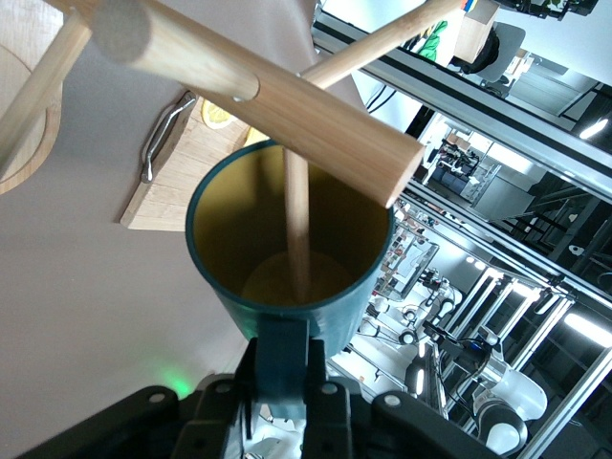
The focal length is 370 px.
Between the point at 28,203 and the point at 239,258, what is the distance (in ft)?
0.896

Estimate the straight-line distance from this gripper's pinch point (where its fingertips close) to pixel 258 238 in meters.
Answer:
0.068

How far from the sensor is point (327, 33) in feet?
1.788

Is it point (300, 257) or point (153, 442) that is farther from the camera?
point (300, 257)

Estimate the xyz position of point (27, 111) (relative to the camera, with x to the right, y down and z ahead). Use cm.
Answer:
(-11.1, -4.8, 14.5)

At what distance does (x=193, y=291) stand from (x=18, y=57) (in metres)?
0.532

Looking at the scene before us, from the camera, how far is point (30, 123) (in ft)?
0.482

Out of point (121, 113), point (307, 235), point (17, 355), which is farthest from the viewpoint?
point (17, 355)

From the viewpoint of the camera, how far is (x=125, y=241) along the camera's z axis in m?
0.481

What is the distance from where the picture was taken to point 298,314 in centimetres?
12.7

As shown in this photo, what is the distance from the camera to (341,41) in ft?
1.775

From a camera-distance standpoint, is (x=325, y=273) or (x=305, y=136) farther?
(x=325, y=273)

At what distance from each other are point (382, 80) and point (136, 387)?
0.750 m

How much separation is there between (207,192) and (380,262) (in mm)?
73

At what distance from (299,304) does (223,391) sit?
77mm

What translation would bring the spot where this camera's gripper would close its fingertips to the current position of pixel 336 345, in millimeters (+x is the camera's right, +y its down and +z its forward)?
(23, -9, 12)

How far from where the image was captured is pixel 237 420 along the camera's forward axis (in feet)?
0.340

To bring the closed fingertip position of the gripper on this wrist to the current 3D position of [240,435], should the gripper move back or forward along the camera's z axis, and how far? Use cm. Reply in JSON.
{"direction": "back", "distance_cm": 5.5}

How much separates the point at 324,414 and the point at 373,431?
1.8cm

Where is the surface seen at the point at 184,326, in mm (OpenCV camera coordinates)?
(-268, 200, 794)

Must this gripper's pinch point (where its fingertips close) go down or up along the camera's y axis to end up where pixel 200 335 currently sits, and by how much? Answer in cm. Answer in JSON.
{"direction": "down", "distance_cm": 18.8}

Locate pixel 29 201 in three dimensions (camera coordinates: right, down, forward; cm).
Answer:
(-25.7, -3.0, 33.8)

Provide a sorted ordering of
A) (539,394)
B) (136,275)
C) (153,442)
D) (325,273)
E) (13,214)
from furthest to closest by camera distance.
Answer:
1. (539,394)
2. (136,275)
3. (13,214)
4. (325,273)
5. (153,442)

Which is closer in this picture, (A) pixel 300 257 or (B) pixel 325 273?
(A) pixel 300 257

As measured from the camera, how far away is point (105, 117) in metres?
0.355

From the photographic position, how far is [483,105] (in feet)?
1.596

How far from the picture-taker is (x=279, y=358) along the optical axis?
4.97 inches
